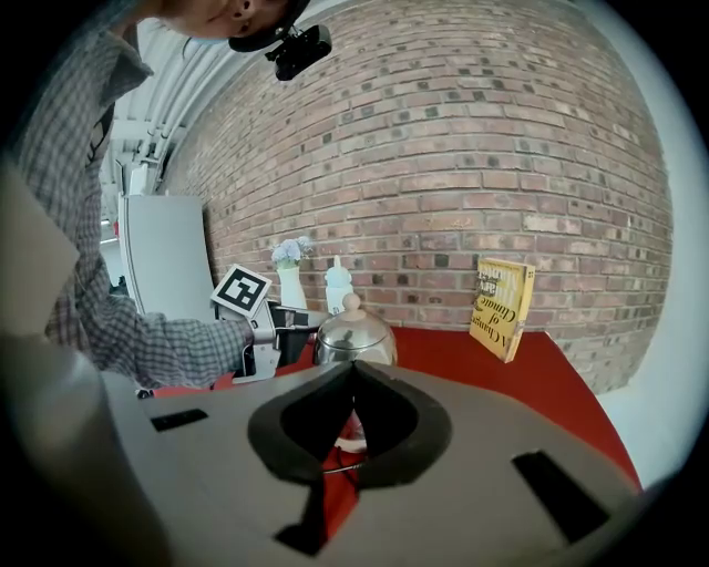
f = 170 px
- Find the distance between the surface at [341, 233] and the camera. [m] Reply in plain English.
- The distance from the camera to the surface at [341, 233] is 0.564 metres.
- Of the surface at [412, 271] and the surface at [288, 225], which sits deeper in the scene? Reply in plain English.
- Between the surface at [288, 225] and the surface at [412, 271], the one that lies farther from the camera is the surface at [288, 225].
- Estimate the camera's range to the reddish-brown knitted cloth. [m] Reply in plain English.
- I'd need a view that shows the reddish-brown knitted cloth, and this one doesn't.
